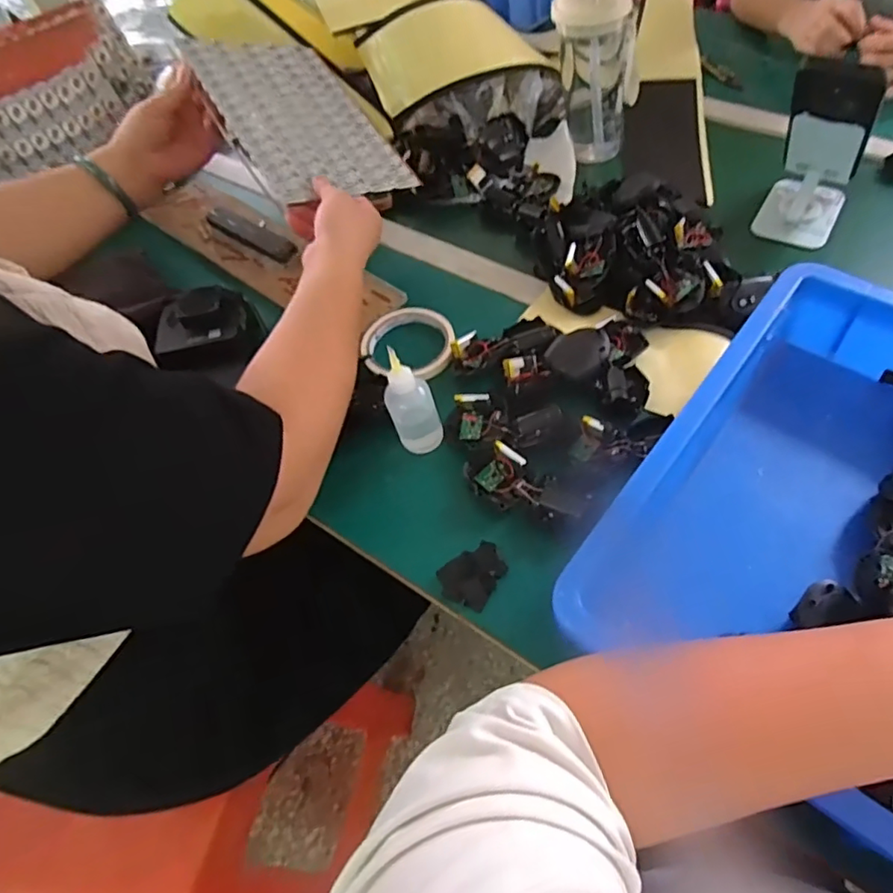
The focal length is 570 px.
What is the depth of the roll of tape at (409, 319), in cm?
57.4
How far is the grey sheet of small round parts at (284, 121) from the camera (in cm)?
61.3
